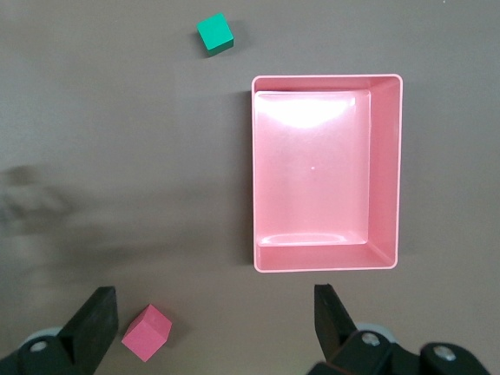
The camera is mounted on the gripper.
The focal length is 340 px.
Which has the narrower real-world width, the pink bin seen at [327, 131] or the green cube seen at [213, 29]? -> The green cube.
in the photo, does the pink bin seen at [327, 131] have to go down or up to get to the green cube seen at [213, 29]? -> Up.
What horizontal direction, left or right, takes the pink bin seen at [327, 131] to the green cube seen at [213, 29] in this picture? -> Left.
